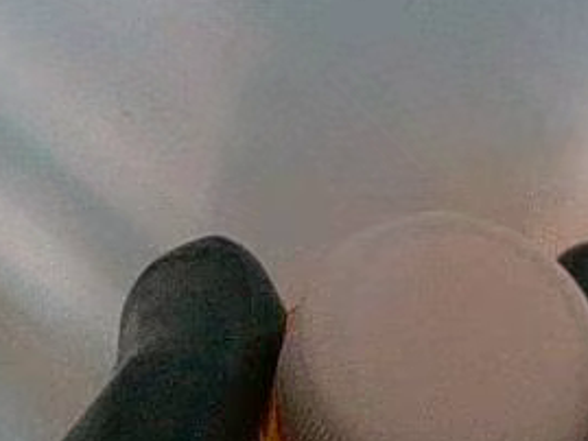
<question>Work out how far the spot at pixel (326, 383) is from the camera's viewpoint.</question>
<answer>approximately 7.4 cm</answer>
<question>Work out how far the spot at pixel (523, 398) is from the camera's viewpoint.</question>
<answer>approximately 7.3 cm</answer>
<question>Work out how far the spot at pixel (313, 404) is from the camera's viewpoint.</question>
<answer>approximately 7.4 cm</answer>
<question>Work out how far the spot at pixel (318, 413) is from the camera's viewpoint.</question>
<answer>approximately 7.3 cm</answer>
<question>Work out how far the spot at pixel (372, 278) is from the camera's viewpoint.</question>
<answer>approximately 7.9 cm</answer>
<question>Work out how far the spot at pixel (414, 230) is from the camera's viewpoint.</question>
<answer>approximately 8.2 cm</answer>
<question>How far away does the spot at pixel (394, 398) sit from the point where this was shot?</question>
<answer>approximately 7.3 cm</answer>
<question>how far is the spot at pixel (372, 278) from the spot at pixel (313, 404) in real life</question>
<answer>approximately 1.3 cm</answer>
